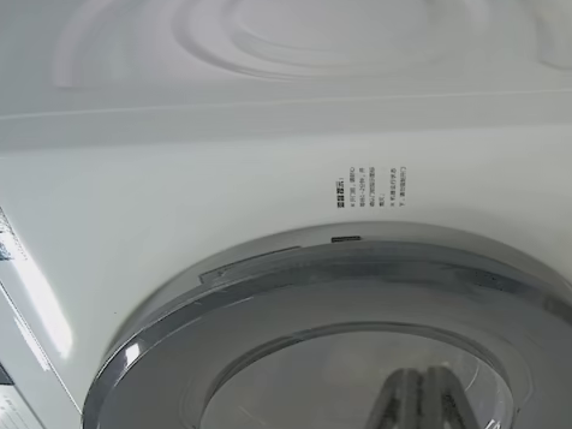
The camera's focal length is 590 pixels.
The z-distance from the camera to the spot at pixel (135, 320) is 18 inches.
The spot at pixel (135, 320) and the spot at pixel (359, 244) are 7 inches apart.
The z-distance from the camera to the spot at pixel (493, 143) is 15 inches.
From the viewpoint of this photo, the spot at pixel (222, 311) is 16 inches away.
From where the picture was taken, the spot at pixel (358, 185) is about 16 inches away.
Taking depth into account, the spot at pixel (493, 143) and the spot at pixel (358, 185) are 4 inches apart.
